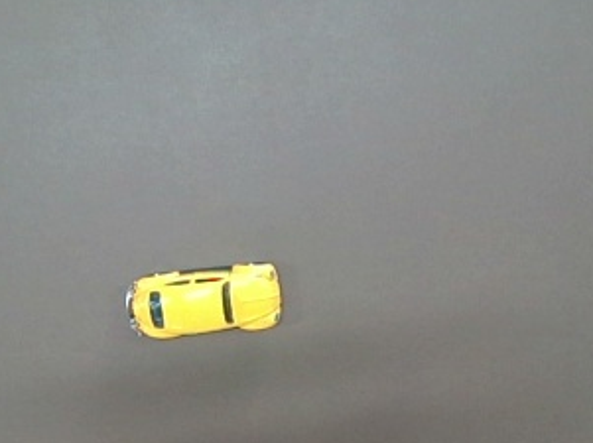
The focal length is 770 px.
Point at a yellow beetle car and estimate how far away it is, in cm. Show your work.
Position in the image: (201, 300)
Edges: (127, 309), (280, 293)
Size in pixels = √((280 - 127)² + (309 - 293)²) = 154 px
Real size ≈ 10.7 cm
Depth = focal length · real size / size in pixels = 770 · 10.7 / 154 = 53.5 cm
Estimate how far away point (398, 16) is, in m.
0.525
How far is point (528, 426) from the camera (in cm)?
57.9
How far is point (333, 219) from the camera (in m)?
0.548
